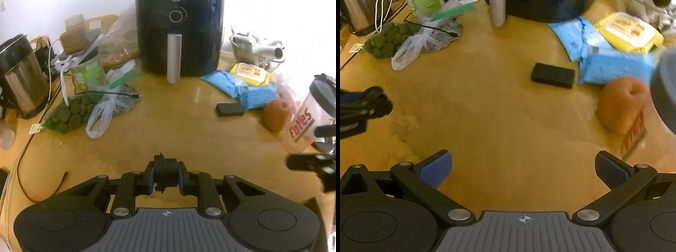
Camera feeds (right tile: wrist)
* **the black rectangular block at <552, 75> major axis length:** 7.1 cm
